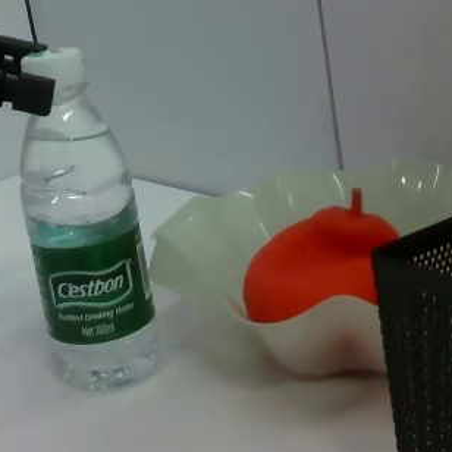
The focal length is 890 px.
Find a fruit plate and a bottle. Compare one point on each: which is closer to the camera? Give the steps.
Fruit plate: at (209, 244), depth: about 54.3 cm
Bottle: at (78, 200), depth: about 45.1 cm
Depths: 45.1 < 54.3
Closer to the camera: bottle
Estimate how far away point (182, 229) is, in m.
0.539
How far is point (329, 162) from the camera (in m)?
0.638
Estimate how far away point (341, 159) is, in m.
0.629
